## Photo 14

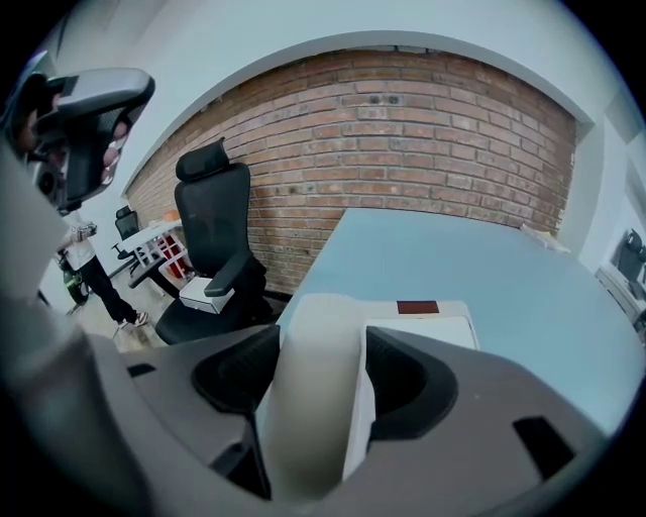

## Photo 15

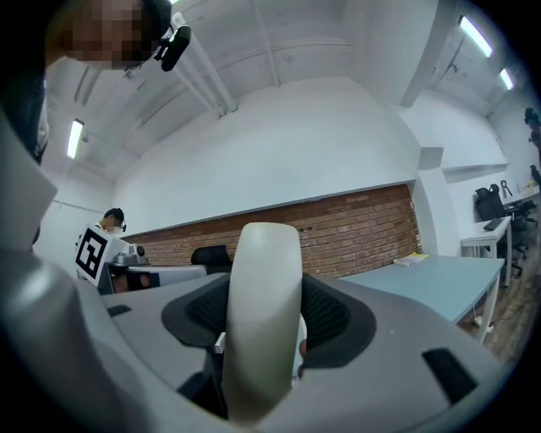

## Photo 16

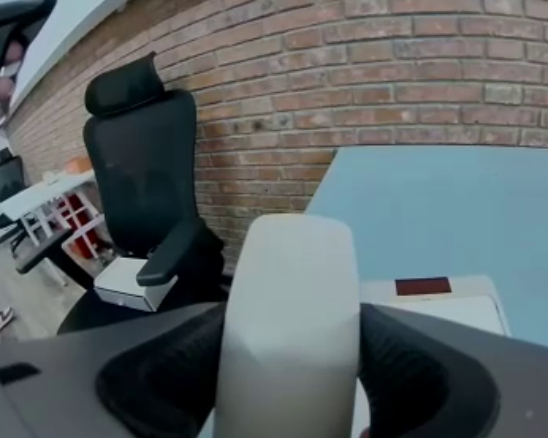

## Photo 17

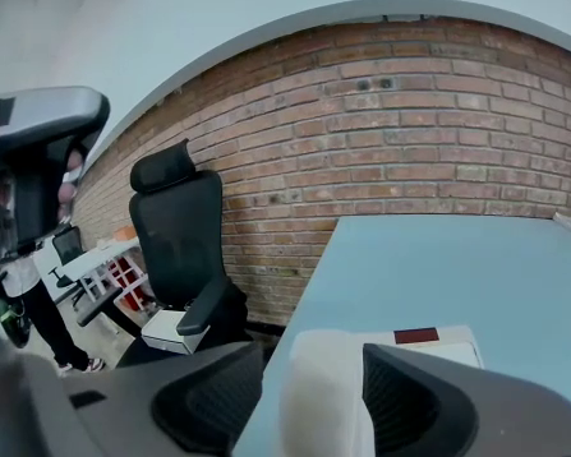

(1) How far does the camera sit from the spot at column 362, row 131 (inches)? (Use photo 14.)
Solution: 19.2 in.
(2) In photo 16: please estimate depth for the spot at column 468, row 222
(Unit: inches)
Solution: 12.3 in.
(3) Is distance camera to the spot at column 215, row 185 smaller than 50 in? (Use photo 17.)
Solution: Yep.
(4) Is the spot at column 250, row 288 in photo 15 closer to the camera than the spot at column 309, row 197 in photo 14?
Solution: Yep.
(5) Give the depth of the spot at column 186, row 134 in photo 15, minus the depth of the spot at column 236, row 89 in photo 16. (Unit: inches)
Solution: 31.1 in.
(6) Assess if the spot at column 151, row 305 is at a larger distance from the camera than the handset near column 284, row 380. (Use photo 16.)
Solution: Yep.
